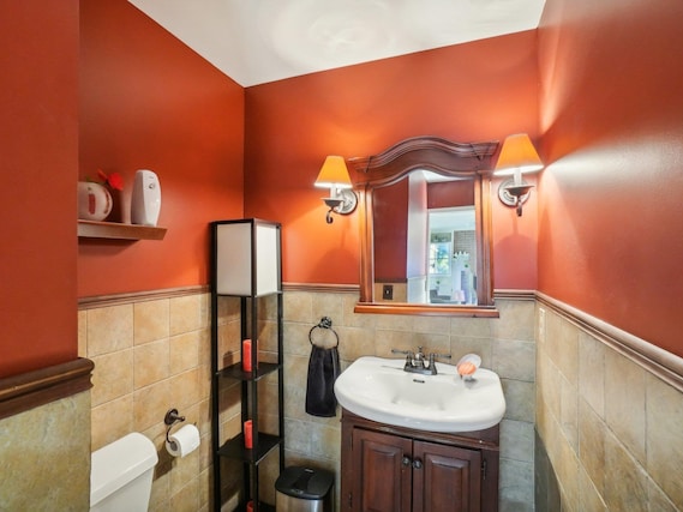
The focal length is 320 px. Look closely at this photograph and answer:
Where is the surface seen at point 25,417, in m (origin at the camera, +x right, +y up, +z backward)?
(-0.55, -0.28, -0.55)

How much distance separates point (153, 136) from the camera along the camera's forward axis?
1.50m

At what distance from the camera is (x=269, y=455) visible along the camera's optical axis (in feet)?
6.53

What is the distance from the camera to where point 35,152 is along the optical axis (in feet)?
1.88

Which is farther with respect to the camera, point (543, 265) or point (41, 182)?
point (543, 265)

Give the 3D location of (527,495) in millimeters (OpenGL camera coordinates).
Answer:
(893, -1153, -1556)

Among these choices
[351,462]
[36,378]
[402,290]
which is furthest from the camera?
[402,290]

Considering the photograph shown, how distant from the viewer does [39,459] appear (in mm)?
562

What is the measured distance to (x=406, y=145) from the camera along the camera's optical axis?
1.71 meters

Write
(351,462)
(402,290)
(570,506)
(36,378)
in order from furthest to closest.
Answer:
(402,290)
(351,462)
(570,506)
(36,378)

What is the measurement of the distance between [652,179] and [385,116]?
1389 millimetres

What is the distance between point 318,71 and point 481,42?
908mm

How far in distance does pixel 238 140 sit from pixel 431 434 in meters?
1.95

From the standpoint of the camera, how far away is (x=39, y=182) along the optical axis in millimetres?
580

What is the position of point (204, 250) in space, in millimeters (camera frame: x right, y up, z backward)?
(-775, 34, -1800)

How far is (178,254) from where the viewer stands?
1625mm

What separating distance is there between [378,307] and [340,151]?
0.94m

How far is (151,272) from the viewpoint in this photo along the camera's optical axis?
1479 mm

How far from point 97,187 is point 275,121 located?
1190mm

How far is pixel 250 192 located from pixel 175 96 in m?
0.67

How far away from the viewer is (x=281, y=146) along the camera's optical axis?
2.03m

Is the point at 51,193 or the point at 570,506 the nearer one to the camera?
the point at 51,193
